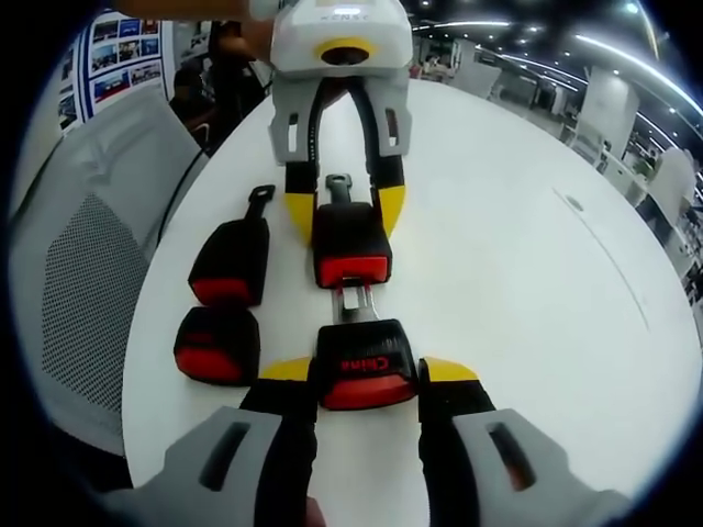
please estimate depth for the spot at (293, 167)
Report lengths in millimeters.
about 143 mm
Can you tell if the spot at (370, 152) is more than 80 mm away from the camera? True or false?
true
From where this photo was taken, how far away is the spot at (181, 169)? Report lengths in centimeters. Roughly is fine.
about 26 cm
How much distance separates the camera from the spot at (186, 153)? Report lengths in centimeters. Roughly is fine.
about 27 cm
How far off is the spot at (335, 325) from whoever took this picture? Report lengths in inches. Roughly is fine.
about 5 in
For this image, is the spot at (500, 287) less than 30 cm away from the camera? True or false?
true
